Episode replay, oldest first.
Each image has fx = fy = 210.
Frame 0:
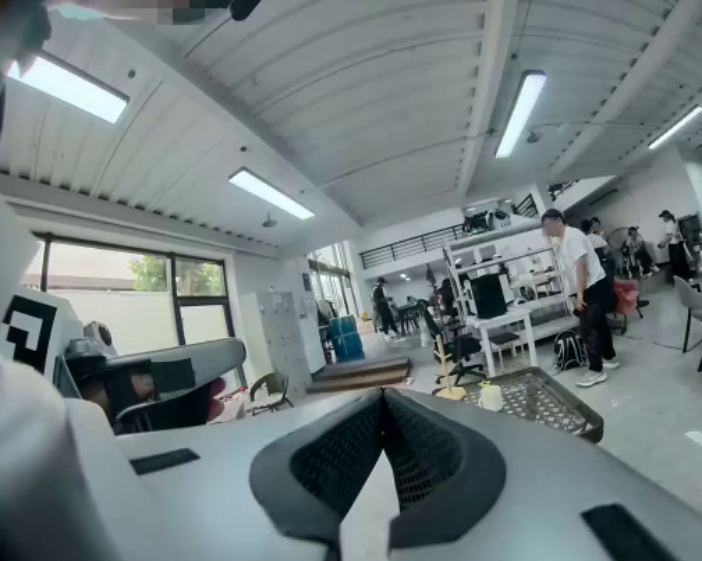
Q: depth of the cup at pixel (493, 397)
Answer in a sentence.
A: The cup at pixel (493, 397) appears at a camera distance of 65 centimeters.
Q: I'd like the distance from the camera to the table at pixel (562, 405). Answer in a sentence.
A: The distance between the lens and the table at pixel (562, 405) is 48 centimeters.
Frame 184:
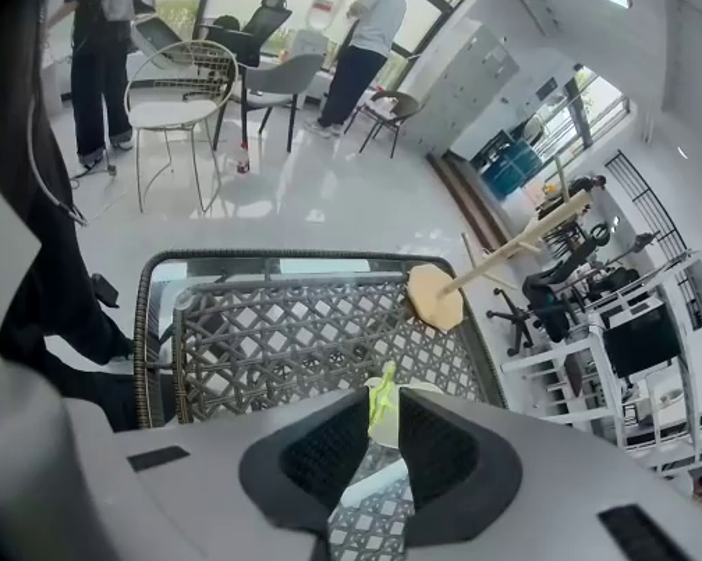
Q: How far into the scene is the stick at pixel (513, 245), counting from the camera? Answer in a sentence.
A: From where the picture was taken, the stick at pixel (513, 245) is about 25 centimeters away.
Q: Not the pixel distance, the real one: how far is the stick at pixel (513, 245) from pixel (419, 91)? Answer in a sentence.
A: Going straight from the stick at pixel (513, 245) to pixel (419, 91) covers 275 centimeters.
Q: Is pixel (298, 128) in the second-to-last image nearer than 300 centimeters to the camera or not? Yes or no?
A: yes
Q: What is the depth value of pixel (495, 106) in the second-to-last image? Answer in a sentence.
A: The distance between the lens and pixel (495, 106) in the second-to-last image is 142 centimeters.
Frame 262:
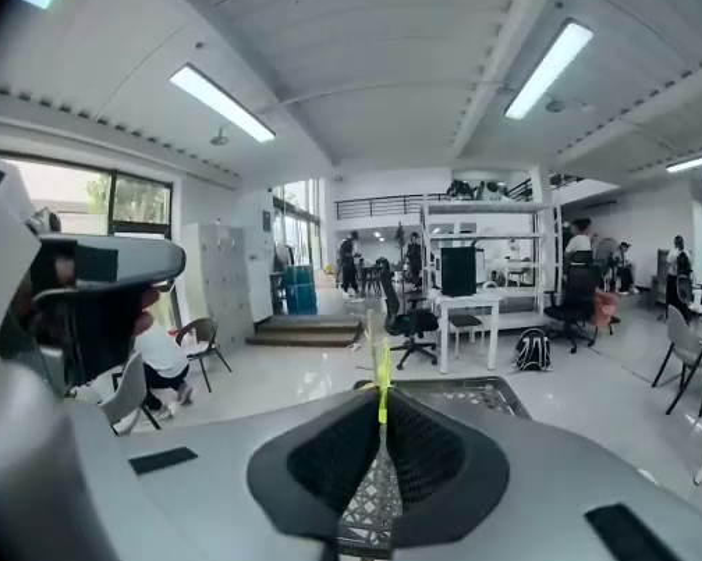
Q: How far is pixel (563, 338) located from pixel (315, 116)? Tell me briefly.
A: The straight-line distance between pixel (563, 338) and pixel (315, 116) is 401 centimeters.
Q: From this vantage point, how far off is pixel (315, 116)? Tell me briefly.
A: From the lens, pixel (315, 116) is about 204 centimeters away.
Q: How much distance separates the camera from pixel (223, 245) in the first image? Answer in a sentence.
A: Looking through the camera, pixel (223, 245) in the first image is about 301 centimeters away.
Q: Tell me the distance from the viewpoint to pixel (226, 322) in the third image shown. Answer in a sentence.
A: The depth at pixel (226, 322) in the third image shown is 276 centimeters.
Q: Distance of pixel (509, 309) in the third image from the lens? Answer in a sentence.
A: The depth at pixel (509, 309) in the third image is 276 centimeters.
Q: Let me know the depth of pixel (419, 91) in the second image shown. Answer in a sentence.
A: Seen from the camera, pixel (419, 91) in the second image shown lies at a depth of 187 centimeters.
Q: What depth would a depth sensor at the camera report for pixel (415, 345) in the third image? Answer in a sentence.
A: The range from the camera to pixel (415, 345) in the third image is 212 centimeters.
